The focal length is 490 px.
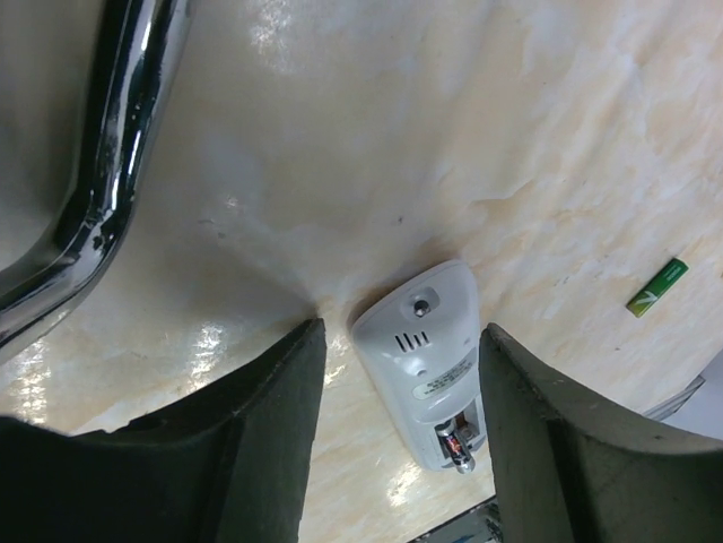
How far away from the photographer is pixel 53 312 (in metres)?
0.082

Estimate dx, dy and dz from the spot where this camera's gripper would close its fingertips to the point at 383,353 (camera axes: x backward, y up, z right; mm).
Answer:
(-9, -7, -4)

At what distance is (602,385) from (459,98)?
356 millimetres

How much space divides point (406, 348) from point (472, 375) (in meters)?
0.040

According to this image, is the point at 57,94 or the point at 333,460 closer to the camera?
the point at 57,94

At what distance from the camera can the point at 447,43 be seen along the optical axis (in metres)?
0.111

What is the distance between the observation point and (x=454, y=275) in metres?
0.159

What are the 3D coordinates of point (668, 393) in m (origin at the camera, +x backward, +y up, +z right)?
(-0.621, -0.163, 0.411)

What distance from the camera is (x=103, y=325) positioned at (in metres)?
0.113

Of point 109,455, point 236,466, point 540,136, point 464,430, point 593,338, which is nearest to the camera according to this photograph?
point 109,455

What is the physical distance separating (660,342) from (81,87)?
18.31 inches

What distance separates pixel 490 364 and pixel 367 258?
0.047 meters

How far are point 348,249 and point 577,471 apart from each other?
3.47 inches

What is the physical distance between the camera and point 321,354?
0.141 meters

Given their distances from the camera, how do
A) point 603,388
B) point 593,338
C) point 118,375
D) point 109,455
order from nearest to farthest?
point 109,455
point 118,375
point 593,338
point 603,388

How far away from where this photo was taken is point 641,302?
29.2 centimetres

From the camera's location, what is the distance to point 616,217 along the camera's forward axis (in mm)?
213

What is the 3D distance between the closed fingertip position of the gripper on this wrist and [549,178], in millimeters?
77

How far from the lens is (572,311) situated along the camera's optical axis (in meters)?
0.256

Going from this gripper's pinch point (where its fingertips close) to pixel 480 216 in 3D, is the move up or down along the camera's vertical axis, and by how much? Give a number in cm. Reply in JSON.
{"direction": "up", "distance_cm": 3.8}

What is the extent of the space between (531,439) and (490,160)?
88 millimetres

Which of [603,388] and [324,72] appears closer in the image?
[324,72]

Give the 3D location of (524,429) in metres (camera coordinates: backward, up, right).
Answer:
(-0.090, -0.030, 0.031)

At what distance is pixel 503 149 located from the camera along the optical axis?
0.144m

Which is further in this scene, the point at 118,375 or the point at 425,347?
the point at 425,347

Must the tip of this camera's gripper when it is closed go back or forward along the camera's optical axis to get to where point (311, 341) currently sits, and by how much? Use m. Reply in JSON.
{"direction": "back", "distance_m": 0.021}

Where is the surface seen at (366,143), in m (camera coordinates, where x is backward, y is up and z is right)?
(-0.118, 0.031, 0.001)
